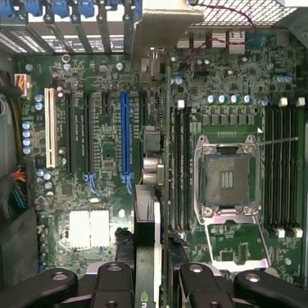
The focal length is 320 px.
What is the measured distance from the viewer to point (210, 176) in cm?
37.4

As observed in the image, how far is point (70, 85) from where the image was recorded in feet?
1.155

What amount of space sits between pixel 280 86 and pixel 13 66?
0.983 feet

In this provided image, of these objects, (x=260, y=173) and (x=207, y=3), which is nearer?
(x=207, y=3)

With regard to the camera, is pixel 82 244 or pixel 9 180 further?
pixel 82 244

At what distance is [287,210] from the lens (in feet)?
1.266

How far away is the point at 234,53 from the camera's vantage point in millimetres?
336

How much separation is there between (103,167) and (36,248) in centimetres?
11.5

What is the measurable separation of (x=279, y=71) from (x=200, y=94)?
3.73 inches

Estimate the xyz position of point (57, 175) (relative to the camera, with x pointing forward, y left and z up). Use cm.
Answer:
(35.8, 10.9, -2.4)

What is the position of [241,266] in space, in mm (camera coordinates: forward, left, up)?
(337, -88, -114)

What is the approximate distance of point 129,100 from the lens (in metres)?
0.358

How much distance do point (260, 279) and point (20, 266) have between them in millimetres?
251

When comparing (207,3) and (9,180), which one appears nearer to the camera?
(207,3)

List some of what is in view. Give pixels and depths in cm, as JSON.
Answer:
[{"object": "green main board", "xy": [93, 155], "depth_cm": 36.0}]

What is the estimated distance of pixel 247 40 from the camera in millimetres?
353

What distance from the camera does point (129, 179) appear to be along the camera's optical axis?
364 millimetres

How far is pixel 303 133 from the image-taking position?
1.249 feet
